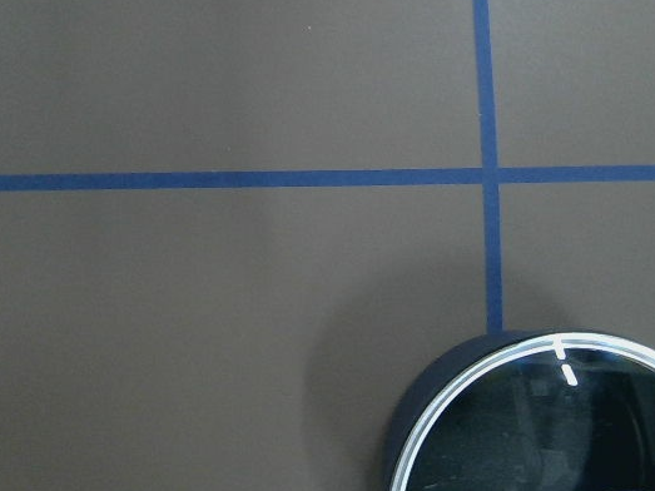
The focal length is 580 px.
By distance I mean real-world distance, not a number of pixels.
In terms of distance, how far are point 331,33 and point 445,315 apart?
0.190 m

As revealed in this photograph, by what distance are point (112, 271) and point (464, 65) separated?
0.827 feet

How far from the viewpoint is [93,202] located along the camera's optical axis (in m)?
0.361

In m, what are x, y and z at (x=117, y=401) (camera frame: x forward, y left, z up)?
(0.352, 0.125, -0.093)

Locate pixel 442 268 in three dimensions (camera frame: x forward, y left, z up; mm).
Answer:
(356, -71, -14)

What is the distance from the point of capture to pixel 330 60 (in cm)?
36.5

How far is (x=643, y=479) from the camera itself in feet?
1.006

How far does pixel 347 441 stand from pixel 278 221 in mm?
140

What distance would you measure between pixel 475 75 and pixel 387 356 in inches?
7.25

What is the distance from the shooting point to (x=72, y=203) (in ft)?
1.183

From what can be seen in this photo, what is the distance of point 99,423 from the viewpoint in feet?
1.152

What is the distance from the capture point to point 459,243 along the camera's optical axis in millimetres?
357

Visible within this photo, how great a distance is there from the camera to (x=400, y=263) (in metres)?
0.356

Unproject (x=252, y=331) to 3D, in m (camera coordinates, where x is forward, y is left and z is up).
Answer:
(0.354, 0.045, -0.052)

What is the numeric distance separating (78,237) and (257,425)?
0.515 feet

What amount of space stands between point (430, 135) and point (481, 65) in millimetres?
56

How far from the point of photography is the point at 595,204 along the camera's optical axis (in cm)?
35.8

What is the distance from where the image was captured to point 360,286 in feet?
1.167
